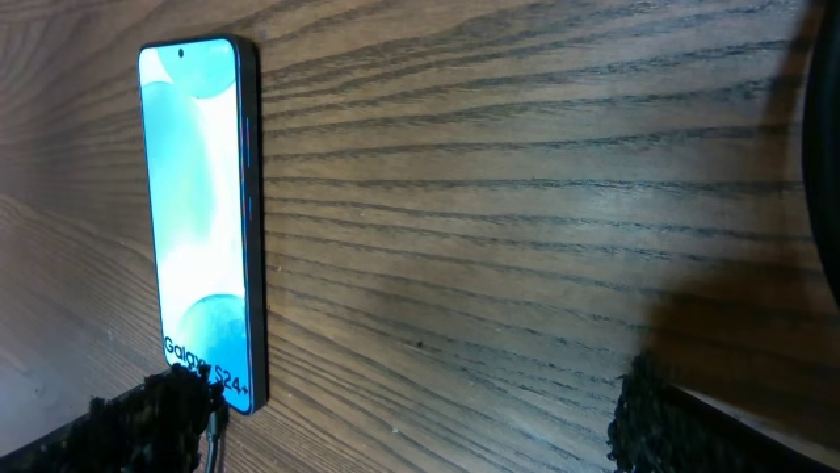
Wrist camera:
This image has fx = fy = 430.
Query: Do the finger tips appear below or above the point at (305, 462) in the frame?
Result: Above.
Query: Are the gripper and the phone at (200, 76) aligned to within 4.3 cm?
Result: No
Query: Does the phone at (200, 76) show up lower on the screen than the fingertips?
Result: No.
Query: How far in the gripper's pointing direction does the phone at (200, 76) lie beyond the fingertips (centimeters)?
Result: 10.3 cm.
